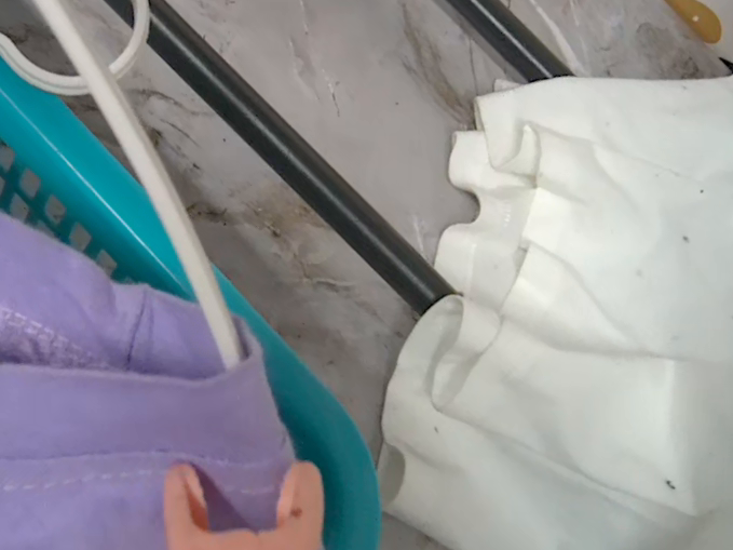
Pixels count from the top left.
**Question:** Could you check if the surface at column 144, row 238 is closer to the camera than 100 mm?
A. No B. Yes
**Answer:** A.

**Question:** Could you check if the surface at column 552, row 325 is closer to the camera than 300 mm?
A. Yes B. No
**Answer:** B.

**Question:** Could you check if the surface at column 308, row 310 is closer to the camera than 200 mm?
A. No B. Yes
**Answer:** A.

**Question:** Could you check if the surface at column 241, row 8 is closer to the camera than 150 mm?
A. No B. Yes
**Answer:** A.

